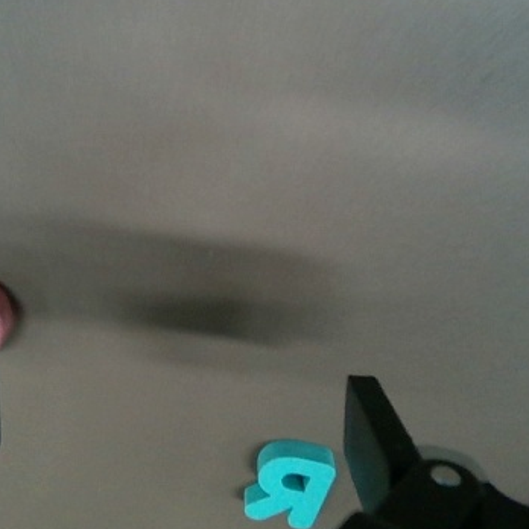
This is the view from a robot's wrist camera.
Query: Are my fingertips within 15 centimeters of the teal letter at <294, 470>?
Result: Yes.
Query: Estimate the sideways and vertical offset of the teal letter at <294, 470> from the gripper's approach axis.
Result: Right 3.9 centimeters, down 4.0 centimeters.
